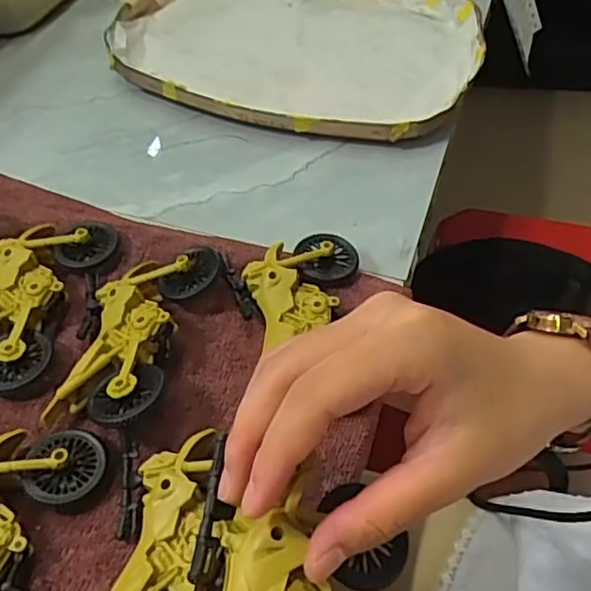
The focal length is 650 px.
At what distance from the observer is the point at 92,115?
498 mm

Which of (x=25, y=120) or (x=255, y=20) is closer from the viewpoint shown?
(x=25, y=120)

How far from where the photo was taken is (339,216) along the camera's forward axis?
1.422 feet

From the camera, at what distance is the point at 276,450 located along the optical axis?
19.7cm

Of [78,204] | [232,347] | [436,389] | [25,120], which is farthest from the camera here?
[25,120]

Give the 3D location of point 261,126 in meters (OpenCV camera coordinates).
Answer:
(-0.024, -0.123, 0.480)

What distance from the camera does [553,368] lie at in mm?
231

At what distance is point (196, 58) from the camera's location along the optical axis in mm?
534

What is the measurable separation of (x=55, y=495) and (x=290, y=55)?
1.268 feet

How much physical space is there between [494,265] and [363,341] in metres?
0.508

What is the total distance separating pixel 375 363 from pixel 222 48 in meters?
0.424

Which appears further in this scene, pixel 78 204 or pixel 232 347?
pixel 78 204

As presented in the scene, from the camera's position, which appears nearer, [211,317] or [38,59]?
[211,317]

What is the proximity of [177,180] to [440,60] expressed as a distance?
0.804 ft

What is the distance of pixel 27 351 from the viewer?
0.339m

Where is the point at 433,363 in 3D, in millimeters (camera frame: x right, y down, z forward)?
(43, 21, 197)

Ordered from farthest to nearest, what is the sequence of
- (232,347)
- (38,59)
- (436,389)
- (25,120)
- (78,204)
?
(38,59) > (25,120) > (78,204) > (232,347) > (436,389)

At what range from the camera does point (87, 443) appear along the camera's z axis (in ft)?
1.009

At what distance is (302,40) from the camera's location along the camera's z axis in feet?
1.805

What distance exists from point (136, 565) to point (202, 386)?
99 millimetres

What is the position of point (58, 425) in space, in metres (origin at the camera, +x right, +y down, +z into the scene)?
(-0.114, 0.063, 0.320)

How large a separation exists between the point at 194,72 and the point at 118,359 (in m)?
0.286

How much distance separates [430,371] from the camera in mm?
198
